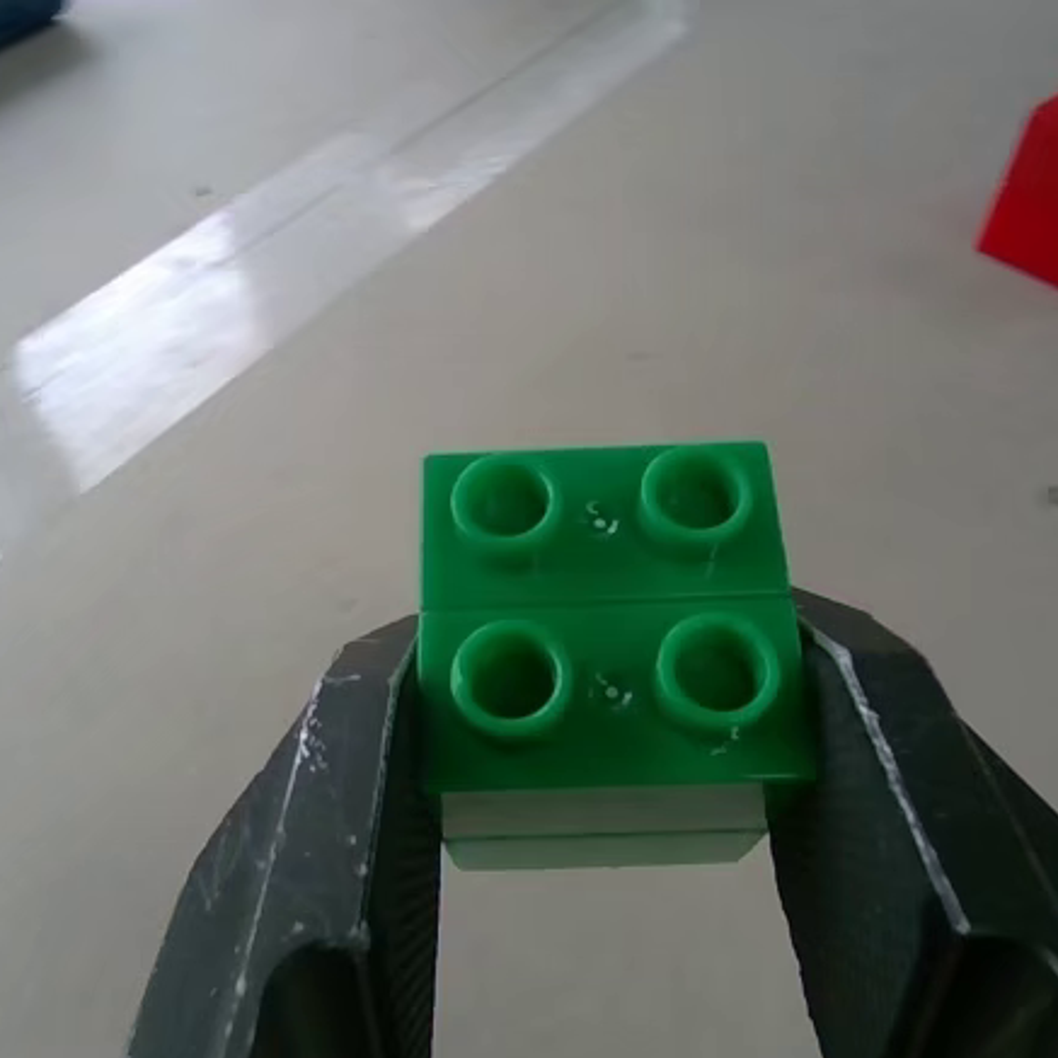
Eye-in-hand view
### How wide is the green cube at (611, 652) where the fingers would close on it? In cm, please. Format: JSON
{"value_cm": 3.2}

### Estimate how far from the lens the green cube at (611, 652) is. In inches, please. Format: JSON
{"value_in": 3.2}

